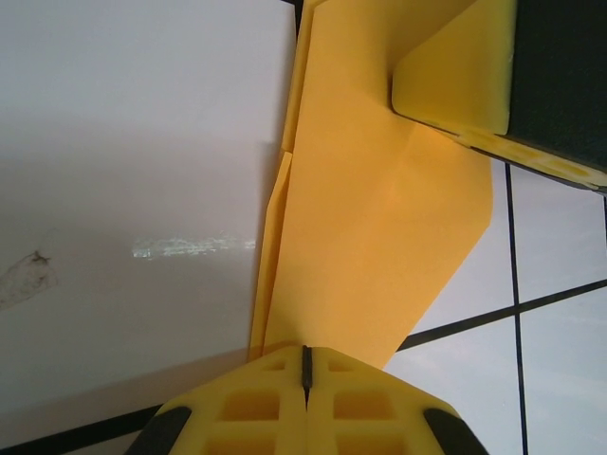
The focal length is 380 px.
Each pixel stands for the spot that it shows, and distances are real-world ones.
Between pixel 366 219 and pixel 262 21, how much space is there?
0.060 meters

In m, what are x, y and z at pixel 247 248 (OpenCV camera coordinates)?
(-0.013, 0.005, 0.091)

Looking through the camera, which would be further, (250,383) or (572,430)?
(572,430)

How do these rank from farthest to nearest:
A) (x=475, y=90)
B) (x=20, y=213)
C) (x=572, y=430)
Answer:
(x=572, y=430) → (x=475, y=90) → (x=20, y=213)

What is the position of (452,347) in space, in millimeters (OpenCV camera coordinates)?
(53, 41, 131)

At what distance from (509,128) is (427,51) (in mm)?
33

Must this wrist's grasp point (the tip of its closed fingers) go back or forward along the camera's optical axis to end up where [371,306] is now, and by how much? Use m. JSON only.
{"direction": "forward", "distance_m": 0.017}

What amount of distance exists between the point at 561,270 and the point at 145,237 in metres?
0.186

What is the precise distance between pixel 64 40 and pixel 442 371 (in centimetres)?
13.8

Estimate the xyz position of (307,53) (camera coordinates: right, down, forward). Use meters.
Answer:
(0.002, -0.048, 0.101)

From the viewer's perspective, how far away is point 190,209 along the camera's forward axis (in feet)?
0.274

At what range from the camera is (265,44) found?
0.095 metres

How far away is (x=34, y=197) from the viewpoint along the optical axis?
0.068m

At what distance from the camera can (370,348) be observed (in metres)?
0.110

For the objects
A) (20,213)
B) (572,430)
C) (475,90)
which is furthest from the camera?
(572,430)

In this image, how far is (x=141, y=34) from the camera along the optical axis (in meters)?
0.079

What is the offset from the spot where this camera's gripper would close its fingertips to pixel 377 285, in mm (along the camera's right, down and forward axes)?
(21, -17, 19)

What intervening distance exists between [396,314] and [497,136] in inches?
2.30

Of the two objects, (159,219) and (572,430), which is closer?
(159,219)

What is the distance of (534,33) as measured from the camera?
8.2 centimetres

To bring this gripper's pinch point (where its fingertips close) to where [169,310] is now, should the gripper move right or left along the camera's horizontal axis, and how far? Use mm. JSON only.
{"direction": "left", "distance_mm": 30}

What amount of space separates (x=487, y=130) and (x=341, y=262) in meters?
0.049

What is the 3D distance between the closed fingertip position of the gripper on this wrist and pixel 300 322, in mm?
11

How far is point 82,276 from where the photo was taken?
7.2 cm

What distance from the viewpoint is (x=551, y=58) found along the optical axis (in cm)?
8.1

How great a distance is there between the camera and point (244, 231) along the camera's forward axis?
90 millimetres
